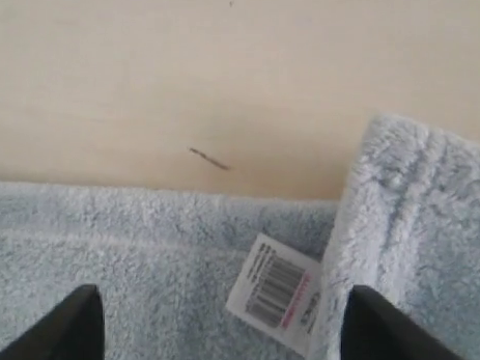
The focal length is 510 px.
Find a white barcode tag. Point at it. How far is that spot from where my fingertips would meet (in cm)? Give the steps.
Where the fingertips would meet: at (225, 322), depth ≈ 12.0 cm
White barcode tag: at (274, 296), depth ≈ 18.0 cm
Forward = object depth − fingertip depth = 18.0 − 12.0 = 6.0 cm
Right of the fingertips ≈ 1.7 cm
Down from the fingertips ≈ 0.6 cm
Straight-line distance = √(forward² + right² + down²) = √(6.0² + 1.7² + 0.6²) = 6.3 cm
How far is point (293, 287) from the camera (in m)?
0.179
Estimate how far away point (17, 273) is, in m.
0.204
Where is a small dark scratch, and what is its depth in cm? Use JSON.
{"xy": [193, 150], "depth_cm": 19.4}
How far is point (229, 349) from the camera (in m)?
0.182
